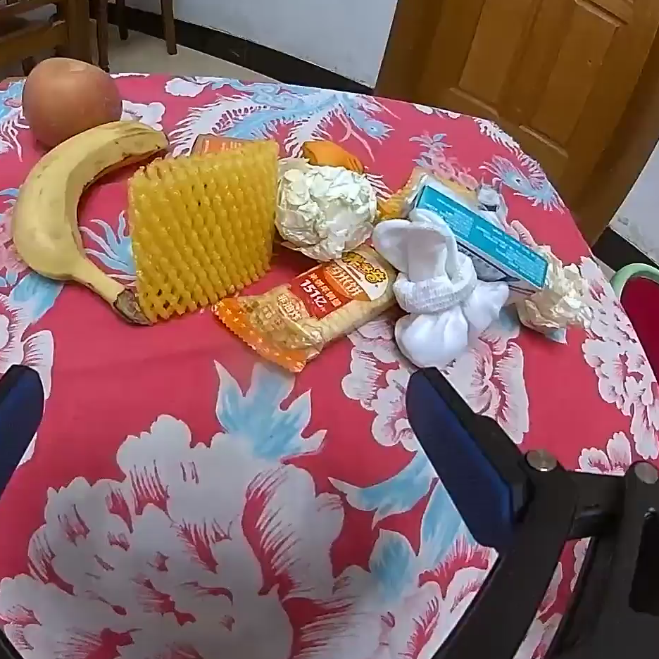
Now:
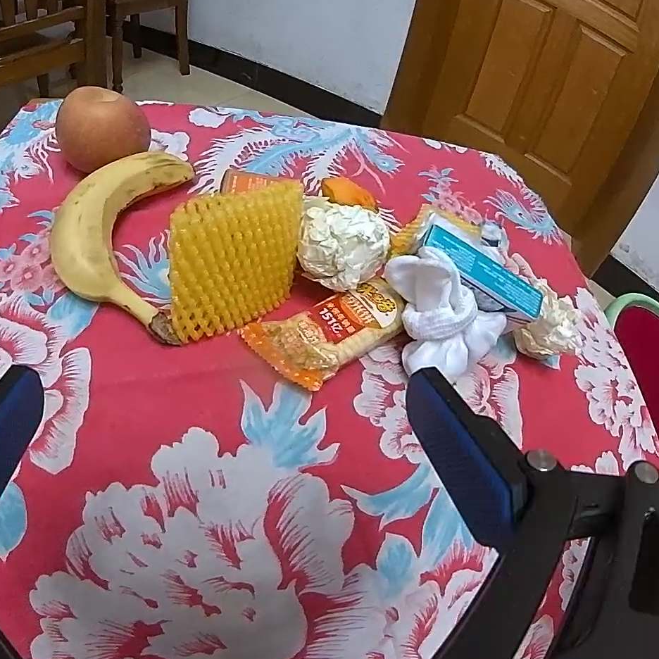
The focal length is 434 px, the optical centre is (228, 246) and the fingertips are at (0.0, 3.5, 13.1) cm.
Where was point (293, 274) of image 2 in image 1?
[271, 244]
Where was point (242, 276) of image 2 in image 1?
[213, 247]
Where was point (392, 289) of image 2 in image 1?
[382, 258]
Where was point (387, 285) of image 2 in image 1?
[377, 254]
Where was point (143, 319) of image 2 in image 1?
[108, 297]
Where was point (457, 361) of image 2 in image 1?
[457, 336]
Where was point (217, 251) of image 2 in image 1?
[182, 219]
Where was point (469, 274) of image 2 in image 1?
[466, 239]
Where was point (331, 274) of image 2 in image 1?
[313, 242]
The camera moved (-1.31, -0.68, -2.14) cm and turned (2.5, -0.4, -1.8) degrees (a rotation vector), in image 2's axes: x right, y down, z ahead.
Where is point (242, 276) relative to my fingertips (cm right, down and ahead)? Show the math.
Match in image 1: (213, 247)
Lens distortion: small
Corrected for the turn = (213, 247) rotated by (-2.5, 0.4, 1.8) degrees = (216, 266)
Shift in x = 216 - 242 = -26 px
Pixels from centre = 216 - 228 = -12 px
Depth = (focal length * move right - pixels from centre * move ahead) / shift = (434 * (-1.31) - (-12) * (-2.14)) / (-26) = (-568.54 - 25.68) / (-26) = -594.22 / (-26) = 22.9 cm
Right of the camera = (x - centre x) * depth / focal length = (242 - 228) * 22.9 / 434 = 0.7 cm
Down from the camera = (y - centre y) * depth / focal length = (276 - 246) * 22.9 / 434 = 1.6 cm
From the fingertips = (right, down, depth) - fingertips = (0.7, 1.6, 22.9) - (0.0, 3.5, 13.1) = (0.7, -1.9, 9.8) cm
Would closing now pinch that exact spot? no
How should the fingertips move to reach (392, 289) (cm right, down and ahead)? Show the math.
Match in image 1: (382, 258)
Lens distortion: small
Corrected for the turn = (382, 258) rotated by (-2.5, 0.4, 1.8) degrees = (385, 282)
Shift in x = 385 - 392 = -7 px, too small to triangulate
Depth by eye: about 25.2 cm
Right of the camera: about 10.0 cm
Down from the camera: about 2.7 cm
From the fingertips = (right, down, depth) - fingertips = (10.0, 2.7, 25.2) - (0.0, 3.5, 13.1) = (10.0, -0.8, 12.1) cm
Would closing now pinch that exact spot? no
